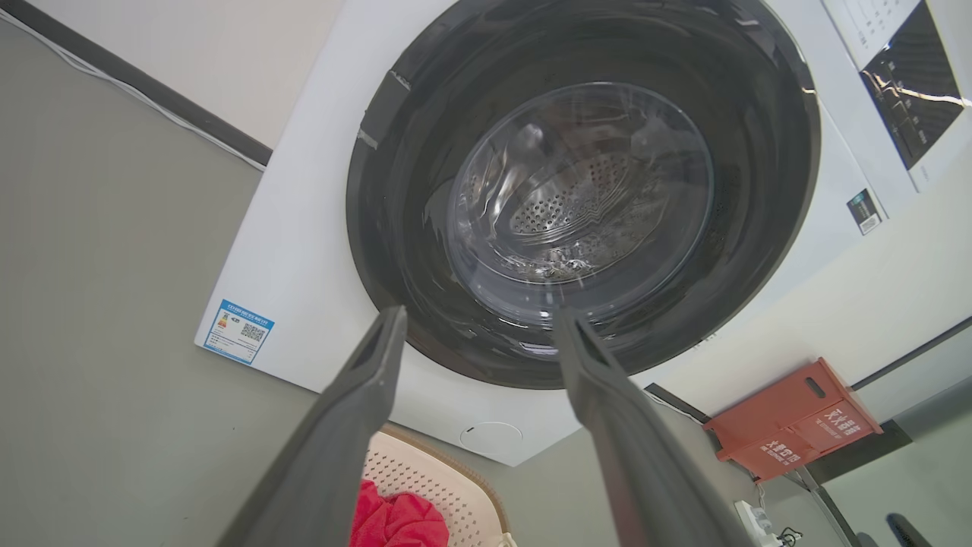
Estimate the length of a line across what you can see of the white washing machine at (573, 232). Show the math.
True span ~ 76.1 cm
Endpoints: (238, 232), (871, 232)
Span in the image = 871 - 238 = 633 px
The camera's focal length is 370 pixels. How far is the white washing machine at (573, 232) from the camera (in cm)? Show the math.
Distance from the camera = focal length * true span / span in the image = 370 * 76.1 / 633 = 44.5 cm
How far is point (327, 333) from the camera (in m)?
0.504
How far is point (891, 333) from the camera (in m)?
1.465
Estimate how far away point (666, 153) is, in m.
0.405
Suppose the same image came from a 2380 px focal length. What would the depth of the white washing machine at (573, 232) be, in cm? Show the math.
Distance from the camera = focal length * true span / span in the image = 2380 * 76.1 / 633 = 286.1 cm
